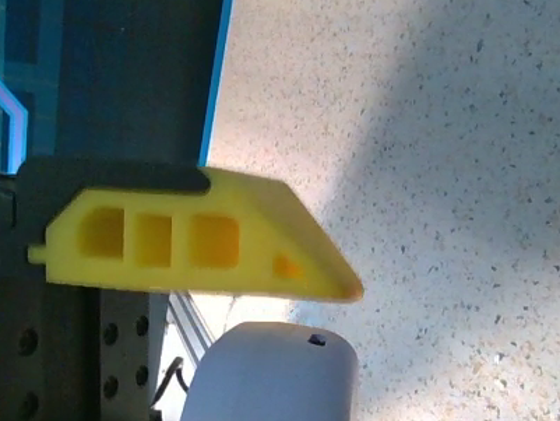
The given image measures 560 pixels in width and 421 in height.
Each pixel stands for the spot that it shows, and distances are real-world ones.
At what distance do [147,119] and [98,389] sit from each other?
1.842 feet

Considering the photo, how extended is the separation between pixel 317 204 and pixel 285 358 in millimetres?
307

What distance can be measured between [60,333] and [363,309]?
22.0 cm

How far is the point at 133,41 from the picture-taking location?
640mm

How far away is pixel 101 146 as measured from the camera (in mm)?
655

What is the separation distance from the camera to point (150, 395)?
0.550ft

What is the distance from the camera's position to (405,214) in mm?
300

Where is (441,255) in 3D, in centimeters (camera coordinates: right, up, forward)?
(7.9, -2.2, 27.1)

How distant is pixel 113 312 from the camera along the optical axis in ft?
0.496

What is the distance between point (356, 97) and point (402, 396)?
18.5 centimetres

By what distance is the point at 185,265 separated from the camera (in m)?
0.105

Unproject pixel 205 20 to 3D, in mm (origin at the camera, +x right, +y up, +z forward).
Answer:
(-89, 225, 669)

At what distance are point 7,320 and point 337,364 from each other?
0.080m

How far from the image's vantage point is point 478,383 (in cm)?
24.0

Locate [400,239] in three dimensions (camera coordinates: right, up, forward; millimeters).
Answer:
(65, -16, 301)

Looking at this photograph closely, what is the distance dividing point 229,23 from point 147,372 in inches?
19.89

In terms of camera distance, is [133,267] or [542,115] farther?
[542,115]

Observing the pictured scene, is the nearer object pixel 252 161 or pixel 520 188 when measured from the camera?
pixel 520 188

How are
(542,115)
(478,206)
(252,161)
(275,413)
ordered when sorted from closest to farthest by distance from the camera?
1. (275,413)
2. (542,115)
3. (478,206)
4. (252,161)

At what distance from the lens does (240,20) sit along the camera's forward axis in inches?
22.46

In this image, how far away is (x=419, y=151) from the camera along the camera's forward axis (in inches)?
11.61

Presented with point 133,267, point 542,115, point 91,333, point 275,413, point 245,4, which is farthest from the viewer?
point 245,4

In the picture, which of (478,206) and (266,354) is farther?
(478,206)
